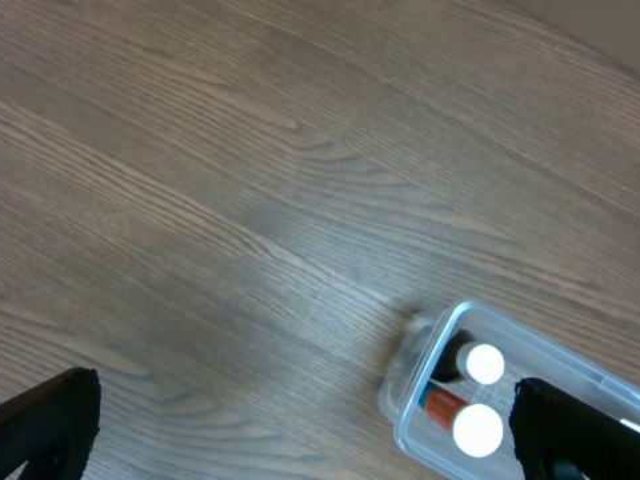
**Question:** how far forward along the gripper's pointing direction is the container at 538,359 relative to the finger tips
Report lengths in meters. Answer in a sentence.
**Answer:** To be level with the container at 538,359, the gripper must still advance 0.276 meters.

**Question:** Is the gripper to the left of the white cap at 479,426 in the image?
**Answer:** Yes.

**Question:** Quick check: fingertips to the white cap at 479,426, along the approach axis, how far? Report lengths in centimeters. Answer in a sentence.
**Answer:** Counting only the direction the gripper points, the white cap at 479,426 is ahead of the jaw tips by 13.7 centimeters.

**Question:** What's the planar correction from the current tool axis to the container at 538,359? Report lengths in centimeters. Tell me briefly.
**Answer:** It's 24.2 centimeters right and 23.4 centimeters down.

